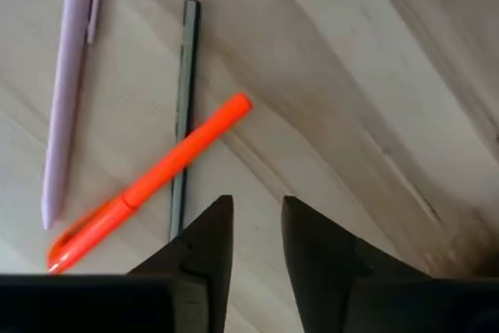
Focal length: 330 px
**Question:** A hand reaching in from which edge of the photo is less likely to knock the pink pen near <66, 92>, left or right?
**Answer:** Right.

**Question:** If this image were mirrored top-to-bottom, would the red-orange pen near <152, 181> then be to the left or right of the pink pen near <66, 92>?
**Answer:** Right.

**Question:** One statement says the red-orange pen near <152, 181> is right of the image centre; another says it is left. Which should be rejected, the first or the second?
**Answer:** The first.

